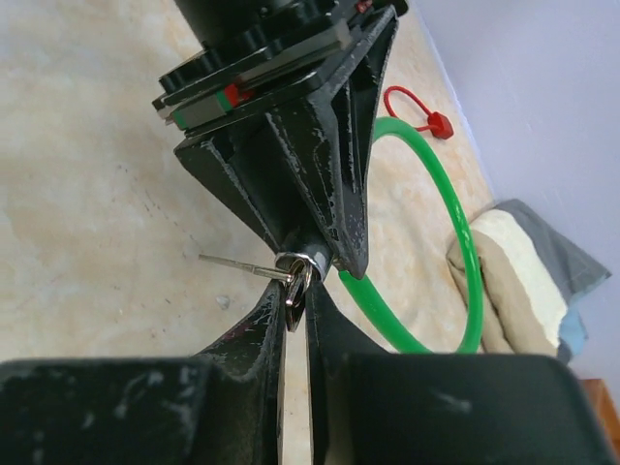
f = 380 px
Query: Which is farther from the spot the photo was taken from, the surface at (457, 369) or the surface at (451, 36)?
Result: The surface at (451, 36)
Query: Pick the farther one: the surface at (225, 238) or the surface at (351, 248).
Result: The surface at (225, 238)
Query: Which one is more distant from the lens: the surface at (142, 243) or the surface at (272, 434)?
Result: The surface at (142, 243)
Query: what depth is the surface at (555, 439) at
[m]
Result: 0.030 m
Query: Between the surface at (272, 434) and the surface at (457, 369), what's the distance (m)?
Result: 0.040 m
